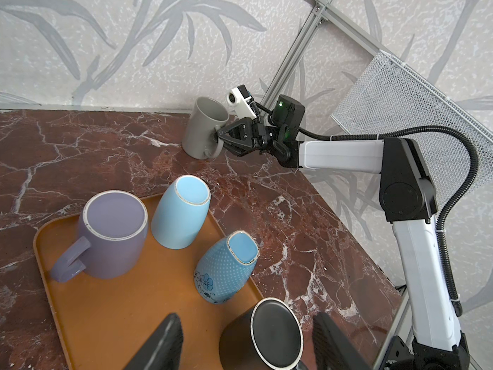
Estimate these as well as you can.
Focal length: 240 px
the purple mug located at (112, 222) lateral displacement from the fingertips: 166 mm left
the orange tray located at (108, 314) horizontal side vs hand: Left
the small blue flowered cup lateral side vs the fingertips: Left
fingers to the small blue flowered cup forward along the approach axis: 198 mm
